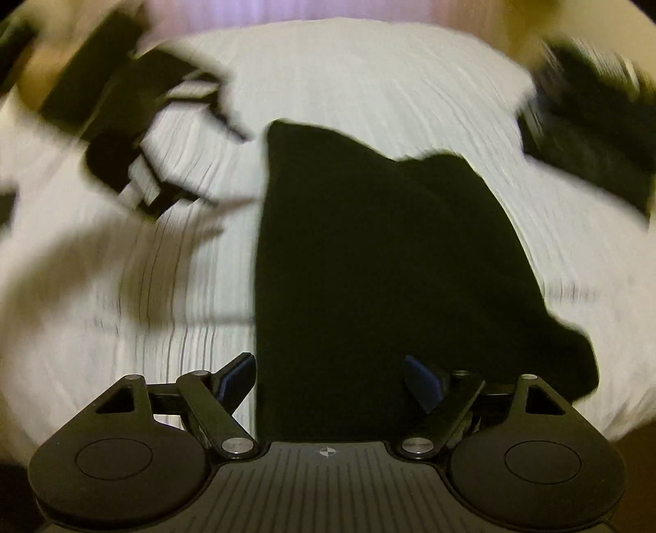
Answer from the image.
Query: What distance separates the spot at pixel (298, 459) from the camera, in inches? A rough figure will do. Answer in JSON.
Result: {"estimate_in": 2}
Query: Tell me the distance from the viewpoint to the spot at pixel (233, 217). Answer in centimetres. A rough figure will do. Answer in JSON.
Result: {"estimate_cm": 32}
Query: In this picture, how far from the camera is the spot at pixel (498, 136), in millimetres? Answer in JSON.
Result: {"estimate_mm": 450}
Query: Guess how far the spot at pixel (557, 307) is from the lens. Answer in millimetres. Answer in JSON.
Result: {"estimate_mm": 261}
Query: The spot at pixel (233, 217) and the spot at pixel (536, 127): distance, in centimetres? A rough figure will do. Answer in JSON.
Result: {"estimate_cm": 56}
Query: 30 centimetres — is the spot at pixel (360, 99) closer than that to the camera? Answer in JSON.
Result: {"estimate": false}
